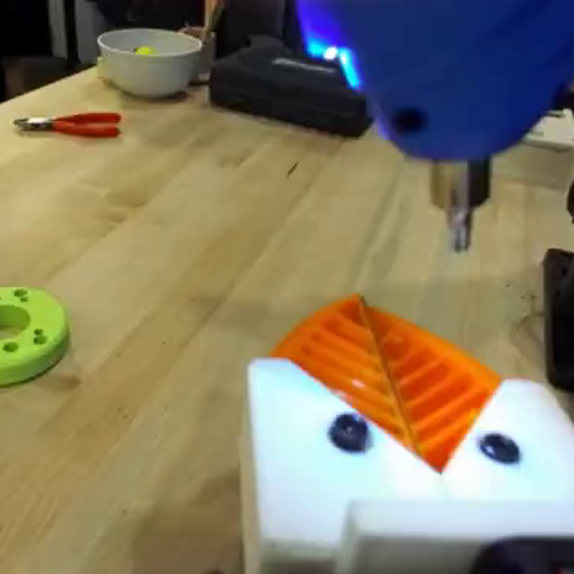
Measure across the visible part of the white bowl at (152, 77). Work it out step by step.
True size: about 13.5 cm
Edges: (101, 62), (196, 62)
Apparent size = 196 - 101 = 95 px
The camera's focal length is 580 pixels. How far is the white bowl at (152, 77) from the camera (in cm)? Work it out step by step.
Depth = focal length * true size / apparent size = 580 * 13.5 / 95 = 82.4 cm
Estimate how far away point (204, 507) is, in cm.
31.8
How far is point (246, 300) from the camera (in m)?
0.473
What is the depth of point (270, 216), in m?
0.591
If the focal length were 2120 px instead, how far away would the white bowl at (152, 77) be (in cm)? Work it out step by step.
Depth = focal length * true size / apparent size = 2120 * 13.5 / 95 = 301.3 cm
